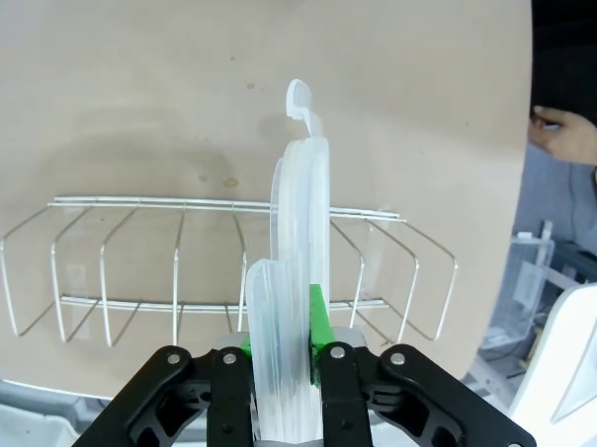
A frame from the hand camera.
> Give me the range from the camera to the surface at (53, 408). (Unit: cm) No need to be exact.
114 cm
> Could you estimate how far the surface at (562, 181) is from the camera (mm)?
1555 mm
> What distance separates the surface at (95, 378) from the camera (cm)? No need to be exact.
29 cm
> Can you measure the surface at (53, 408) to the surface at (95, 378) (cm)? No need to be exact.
135 cm
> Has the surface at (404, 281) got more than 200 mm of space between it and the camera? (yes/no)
yes
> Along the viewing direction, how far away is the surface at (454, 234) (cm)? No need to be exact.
35 cm
